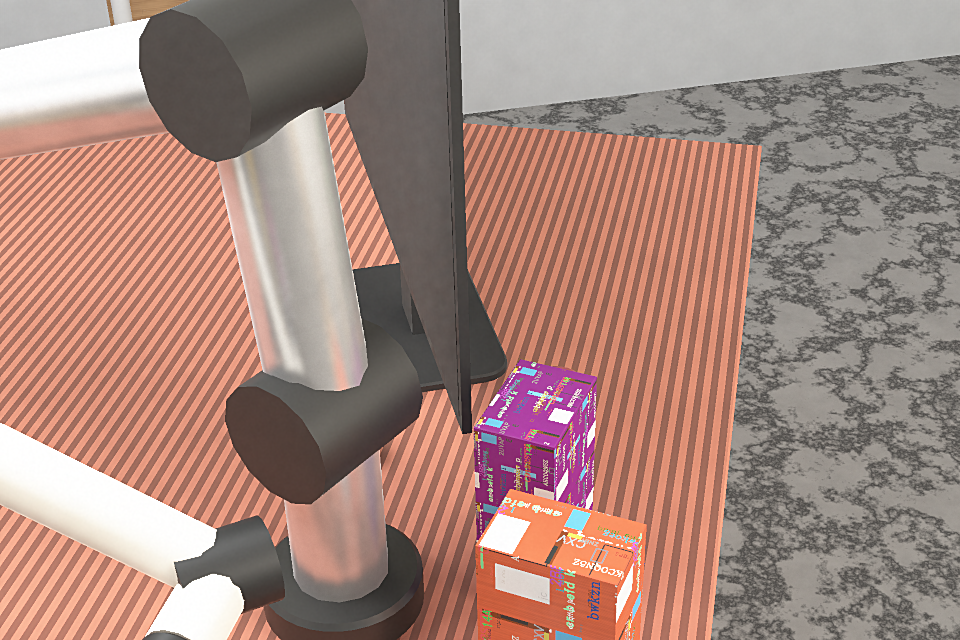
Query: Estimate how far from the lens point (276, 605) is.
1. 105 cm
2. 51 cm
Result: 1
Query: Along the viewing direction, how far away is the monitor at (421, 197)?
1. 24 cm
2. 67 cm
3. 40 cm
4. 113 cm
Result: 4
Query: Depth-wise, point (602, 153) or point (844, 26): which comes first?
1. point (844, 26)
2. point (602, 153)
Result: 2
Query: Tell me by how much point (793, 48) is farther from the camera than point (646, 304).
1. 433 cm
2. 806 cm
3. 233 cm
Result: 3
Query: Please report the distance between the lens and point (388, 617).
1. 104 cm
2. 252 cm
3. 392 cm
4. 162 cm
Result: 1
Query: the camera and point (365, 255) less than 200 cm apart?
1. No
2. Yes
Result: 2
Query: If I drew a straight line from the monitor at (421, 197) to point (276, 605), how long would it be?
1. 67 cm
2. 8 cm
3. 34 cm
4. 17 cm
Result: 3
